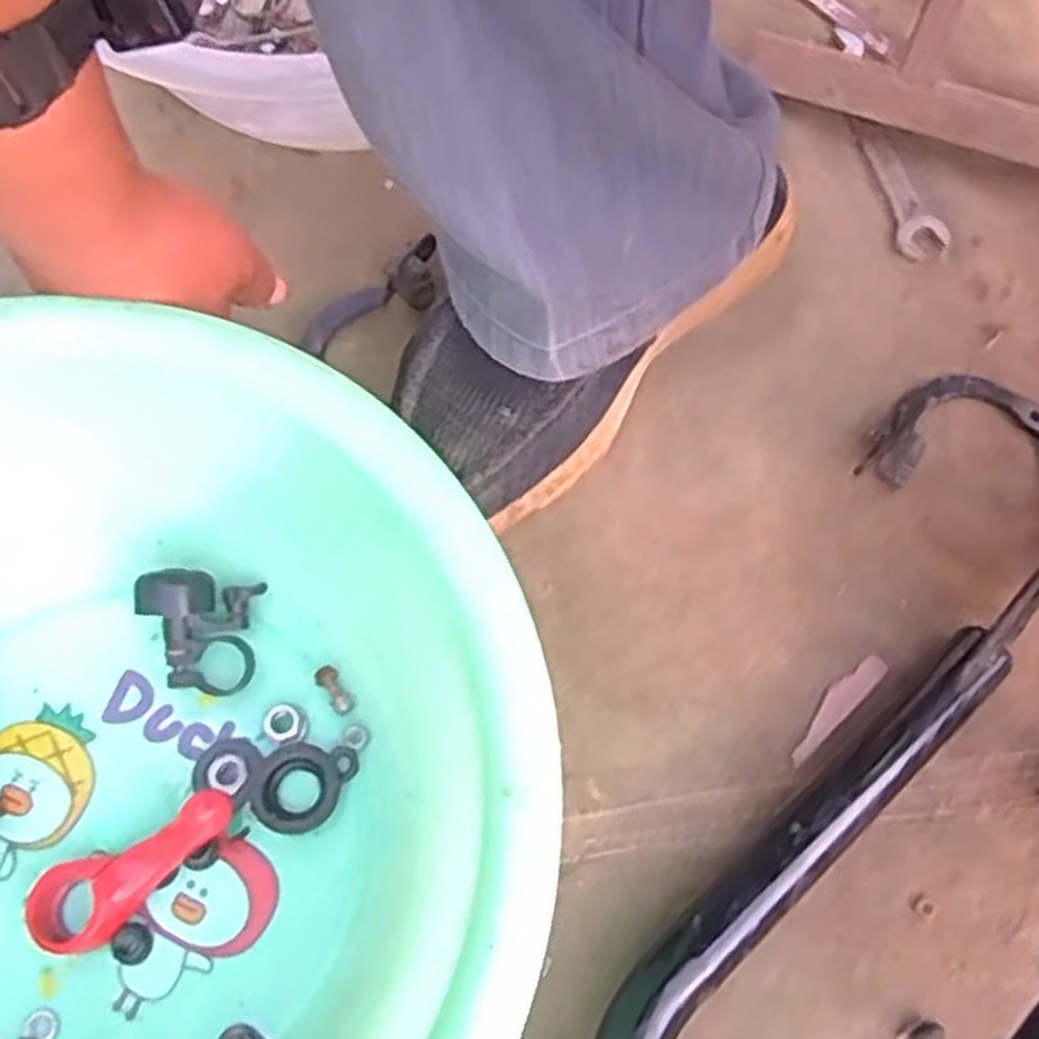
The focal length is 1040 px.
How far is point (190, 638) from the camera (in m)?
0.43
